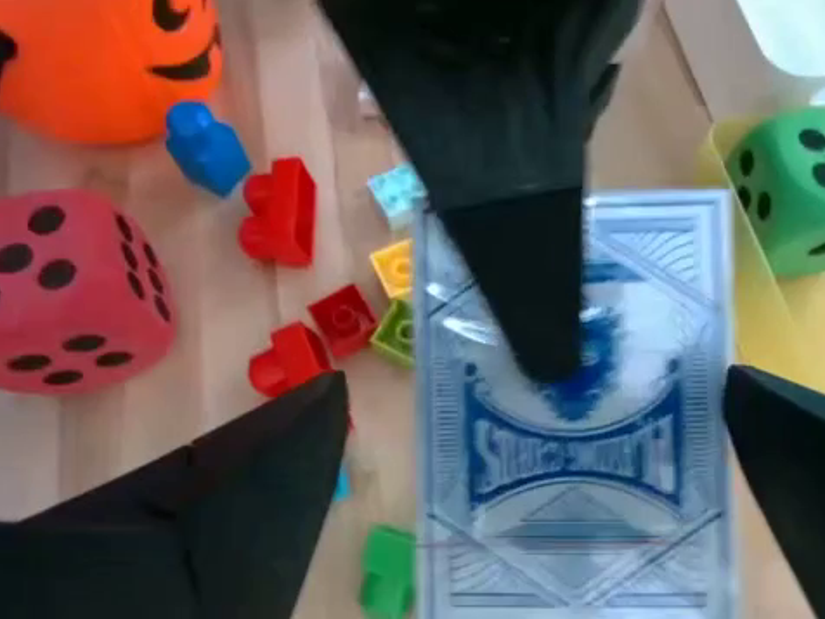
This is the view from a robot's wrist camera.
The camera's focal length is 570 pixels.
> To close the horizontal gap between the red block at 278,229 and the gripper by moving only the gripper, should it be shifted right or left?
left
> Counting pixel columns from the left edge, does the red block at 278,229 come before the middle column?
yes
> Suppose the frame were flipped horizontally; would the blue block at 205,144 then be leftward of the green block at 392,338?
no
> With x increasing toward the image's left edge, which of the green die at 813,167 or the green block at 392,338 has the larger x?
the green block
